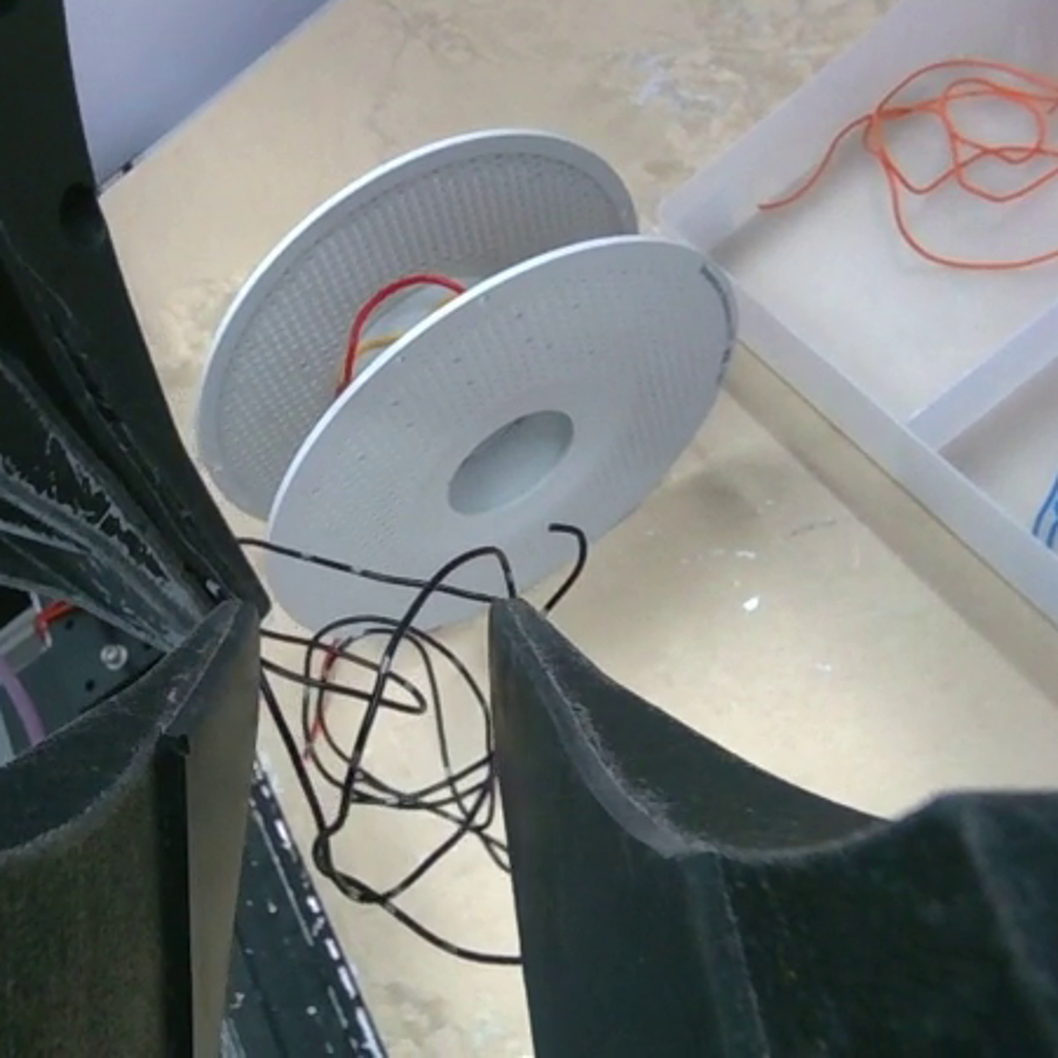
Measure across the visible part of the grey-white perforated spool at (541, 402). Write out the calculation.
Real size ≈ 15.8 cm
Edge pixels: (354, 564), (705, 263)
Size in the image = √((705 - 354)² + (564 - 263)²) = 462 px
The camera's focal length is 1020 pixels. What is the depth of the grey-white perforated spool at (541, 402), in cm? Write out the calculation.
Depth = focal length · real size / size in the image = 1020 · 15.8 / 462 = 34.9 cm
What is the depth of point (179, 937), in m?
0.085
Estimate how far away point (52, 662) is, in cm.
55.6
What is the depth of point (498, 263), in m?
0.382
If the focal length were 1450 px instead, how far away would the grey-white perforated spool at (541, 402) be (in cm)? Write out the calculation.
Depth = focal length · real size / size in the image = 1450 · 15.8 / 462 = 49.6 cm
